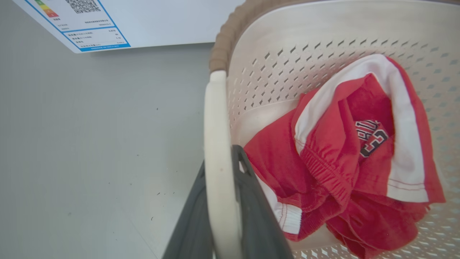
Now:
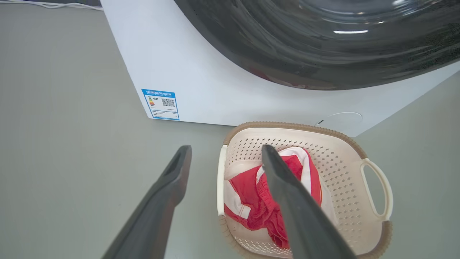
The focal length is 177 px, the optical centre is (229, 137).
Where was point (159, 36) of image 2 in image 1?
out of view
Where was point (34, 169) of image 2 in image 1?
out of view
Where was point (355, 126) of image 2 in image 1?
out of view
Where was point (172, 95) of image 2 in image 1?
out of view
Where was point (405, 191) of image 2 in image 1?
out of view
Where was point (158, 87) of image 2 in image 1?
out of view
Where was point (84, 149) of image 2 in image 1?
out of view
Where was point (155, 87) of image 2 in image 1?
out of view
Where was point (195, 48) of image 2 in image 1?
out of view
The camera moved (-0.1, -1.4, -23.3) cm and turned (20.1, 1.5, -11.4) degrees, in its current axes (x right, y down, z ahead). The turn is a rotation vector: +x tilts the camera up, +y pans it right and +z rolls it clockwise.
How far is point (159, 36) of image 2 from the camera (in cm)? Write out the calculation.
In image 1: out of view, so can't triangulate
Depth by eye ≈ 27.3 cm
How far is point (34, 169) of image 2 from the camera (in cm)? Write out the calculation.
In image 1: out of view, so can't triangulate
Depth by eye ≈ 37.5 cm
